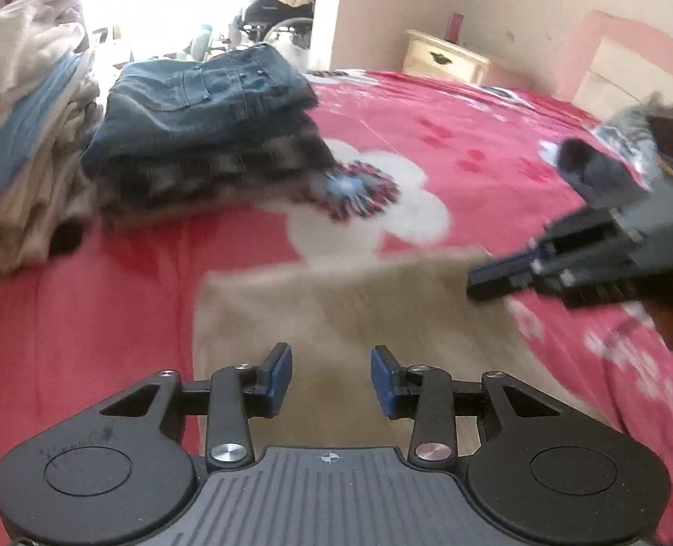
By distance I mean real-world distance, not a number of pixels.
Operator: What's the as-the-crow-flies distance from the spot at (315, 534) to the spot at (255, 539)?
Robot: 9 millimetres
Operator: Tell me the distance from the camera to the spot at (117, 519).
Robot: 37 millimetres
Operator: From the camera's point of view, which is nearer: the spot at (41, 225) or the spot at (255, 539)?
Robot: the spot at (255, 539)
Operator: The spot at (112, 272) and the spot at (184, 20): which one is nearer to the camera?
Robot: the spot at (112, 272)
Operator: Relative to the camera, is the spot at (315, 534) nearer than the spot at (191, 430)? True or false?
Robot: true
